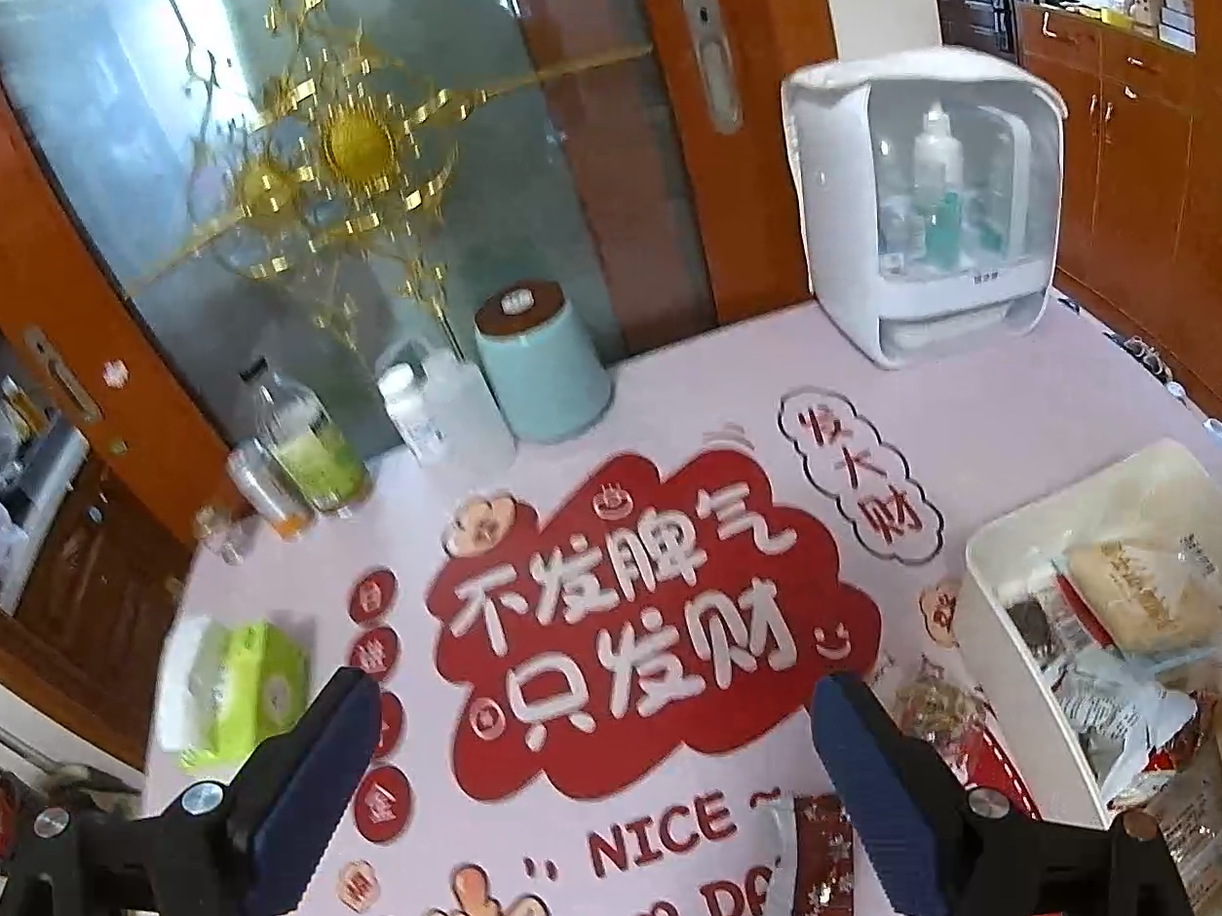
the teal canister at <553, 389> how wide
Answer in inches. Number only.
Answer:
4.1
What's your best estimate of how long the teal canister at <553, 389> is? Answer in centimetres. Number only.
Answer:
15.8
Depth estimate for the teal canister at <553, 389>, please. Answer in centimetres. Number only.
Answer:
55.7
